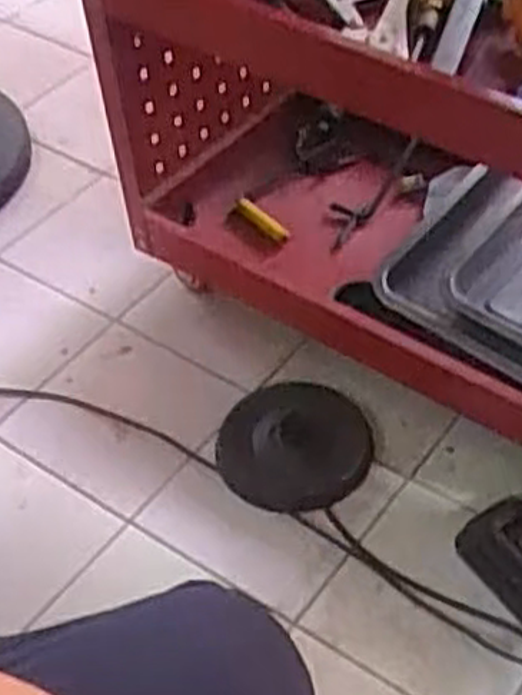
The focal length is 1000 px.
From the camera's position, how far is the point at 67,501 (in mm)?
972

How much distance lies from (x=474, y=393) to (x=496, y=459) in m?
0.07

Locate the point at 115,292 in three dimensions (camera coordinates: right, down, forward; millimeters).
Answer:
(-164, -61, 1157)

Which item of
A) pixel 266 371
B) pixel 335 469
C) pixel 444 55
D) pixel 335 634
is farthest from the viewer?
pixel 266 371

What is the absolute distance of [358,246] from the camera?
1105 mm

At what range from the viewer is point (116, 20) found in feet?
3.05

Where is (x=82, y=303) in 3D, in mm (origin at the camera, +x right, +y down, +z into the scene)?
(-199, -47, 1149)

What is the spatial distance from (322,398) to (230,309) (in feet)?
0.49

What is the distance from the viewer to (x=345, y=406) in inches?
40.82

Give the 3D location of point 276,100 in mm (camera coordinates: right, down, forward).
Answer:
(19, -269, 1122)

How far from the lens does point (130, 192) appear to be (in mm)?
1110

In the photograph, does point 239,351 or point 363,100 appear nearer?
point 363,100

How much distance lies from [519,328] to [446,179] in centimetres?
21.6

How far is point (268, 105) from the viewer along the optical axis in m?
1.13

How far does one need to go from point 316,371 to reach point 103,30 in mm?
384

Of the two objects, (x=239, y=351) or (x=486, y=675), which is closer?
(x=486, y=675)

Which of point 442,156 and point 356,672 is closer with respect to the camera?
point 356,672

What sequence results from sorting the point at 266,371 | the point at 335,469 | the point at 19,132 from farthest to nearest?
the point at 19,132, the point at 266,371, the point at 335,469

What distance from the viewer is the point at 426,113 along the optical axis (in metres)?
0.76

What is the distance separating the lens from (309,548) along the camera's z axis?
3.053 feet

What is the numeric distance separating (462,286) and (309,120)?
283 millimetres

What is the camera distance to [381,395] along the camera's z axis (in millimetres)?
1025

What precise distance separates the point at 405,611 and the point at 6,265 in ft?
2.03
